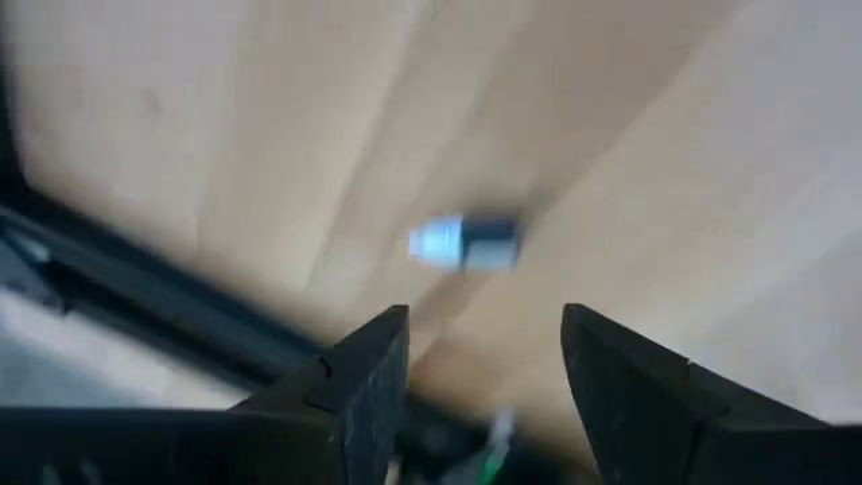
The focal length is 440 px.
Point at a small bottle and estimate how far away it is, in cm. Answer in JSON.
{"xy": [472, 243], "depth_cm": 18.0}
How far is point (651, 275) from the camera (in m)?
0.187
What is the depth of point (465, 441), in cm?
27.1
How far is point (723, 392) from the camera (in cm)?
6.2
